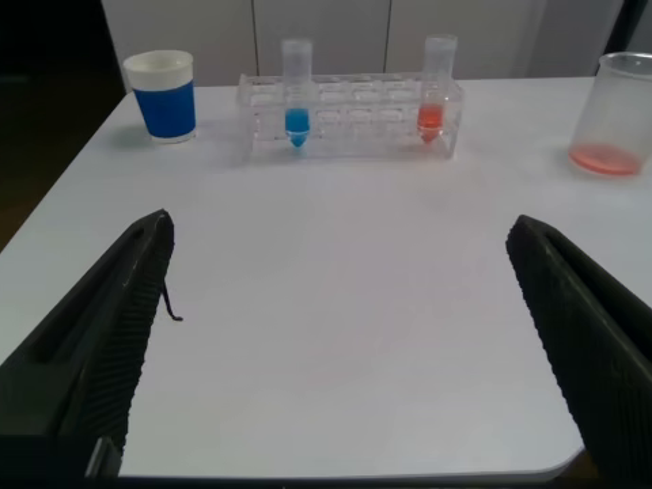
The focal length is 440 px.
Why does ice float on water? Ice floats because it is less dense than liquid water.
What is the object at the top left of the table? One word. Cup
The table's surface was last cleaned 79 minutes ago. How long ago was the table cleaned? The table was last cleaned 79 minutes ago.
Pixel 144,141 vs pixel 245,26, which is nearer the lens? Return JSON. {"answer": "pixel 144,141"}
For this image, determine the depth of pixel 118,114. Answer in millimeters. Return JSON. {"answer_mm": 584}
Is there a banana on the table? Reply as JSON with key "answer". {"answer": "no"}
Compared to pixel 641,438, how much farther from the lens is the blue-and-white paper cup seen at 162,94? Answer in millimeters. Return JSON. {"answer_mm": 410}
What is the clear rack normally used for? Holding test tubes upright
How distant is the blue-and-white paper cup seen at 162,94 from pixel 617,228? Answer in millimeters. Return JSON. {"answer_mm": 475}
